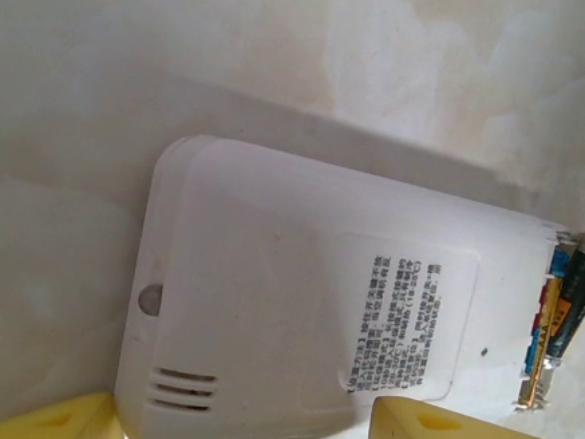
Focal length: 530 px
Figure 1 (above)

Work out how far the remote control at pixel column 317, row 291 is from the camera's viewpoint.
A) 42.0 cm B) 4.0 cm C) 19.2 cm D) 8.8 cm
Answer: D)
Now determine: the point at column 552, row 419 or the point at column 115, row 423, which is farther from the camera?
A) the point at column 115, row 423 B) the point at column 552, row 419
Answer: B)
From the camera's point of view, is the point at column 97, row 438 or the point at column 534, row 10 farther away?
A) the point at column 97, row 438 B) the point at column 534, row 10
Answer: B)
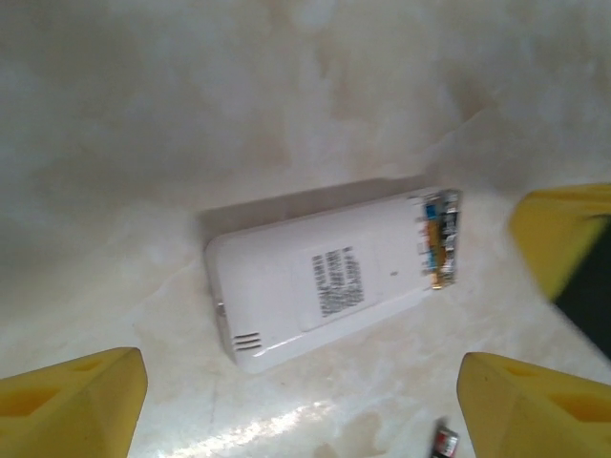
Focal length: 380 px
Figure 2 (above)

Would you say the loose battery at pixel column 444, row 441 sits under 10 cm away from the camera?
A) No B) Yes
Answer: A)
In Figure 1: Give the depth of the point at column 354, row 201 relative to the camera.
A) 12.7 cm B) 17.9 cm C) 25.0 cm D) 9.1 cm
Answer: D)
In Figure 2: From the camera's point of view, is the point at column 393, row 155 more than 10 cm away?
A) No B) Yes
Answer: B)
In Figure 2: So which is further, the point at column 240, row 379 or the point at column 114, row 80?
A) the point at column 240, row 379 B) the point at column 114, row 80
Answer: A)
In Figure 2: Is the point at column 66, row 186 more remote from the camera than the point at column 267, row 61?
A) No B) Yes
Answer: A)
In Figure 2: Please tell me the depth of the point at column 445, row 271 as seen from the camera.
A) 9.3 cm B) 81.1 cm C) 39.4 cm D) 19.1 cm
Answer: D)
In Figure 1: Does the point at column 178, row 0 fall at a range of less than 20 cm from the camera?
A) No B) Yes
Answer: B)
